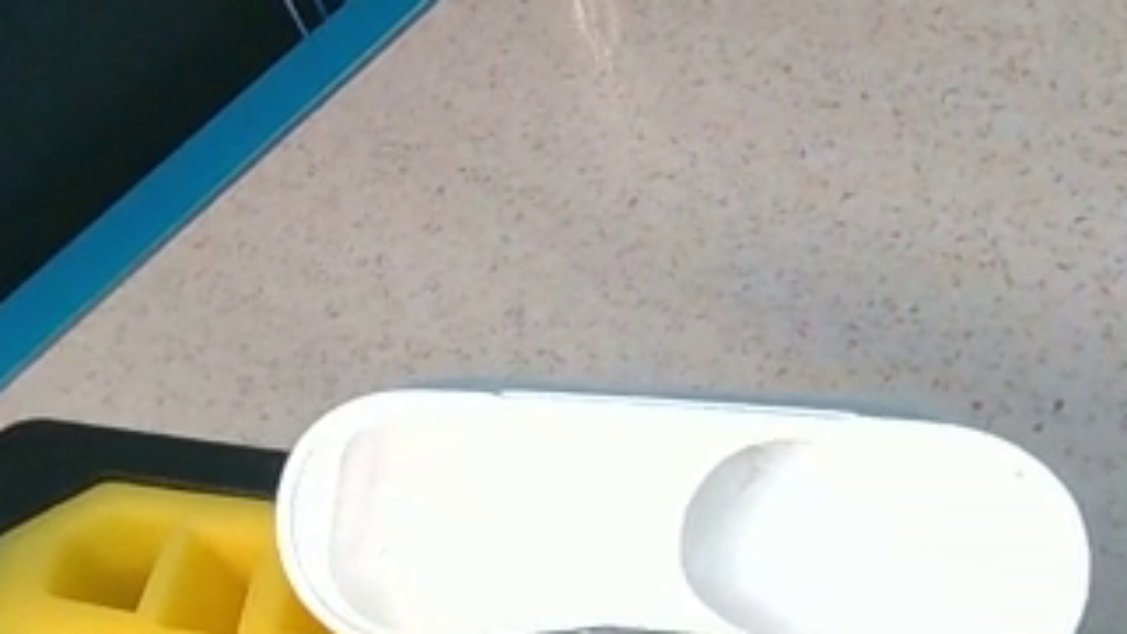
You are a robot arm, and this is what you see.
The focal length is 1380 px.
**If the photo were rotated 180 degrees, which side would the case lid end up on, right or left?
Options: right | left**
left

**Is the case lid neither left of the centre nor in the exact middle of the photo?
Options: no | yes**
yes

